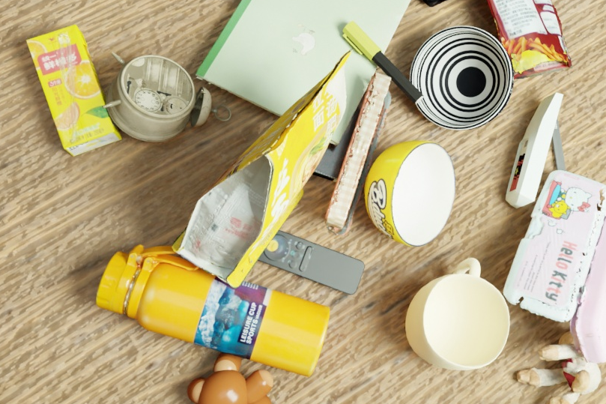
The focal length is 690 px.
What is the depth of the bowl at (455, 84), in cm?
81.8
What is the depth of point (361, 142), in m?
0.762
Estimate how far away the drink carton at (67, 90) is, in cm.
76.5
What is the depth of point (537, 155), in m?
0.814
